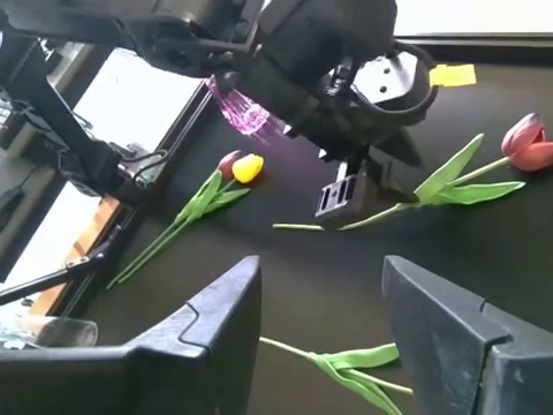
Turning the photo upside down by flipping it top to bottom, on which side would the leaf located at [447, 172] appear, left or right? Right
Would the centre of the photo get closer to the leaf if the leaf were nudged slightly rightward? No
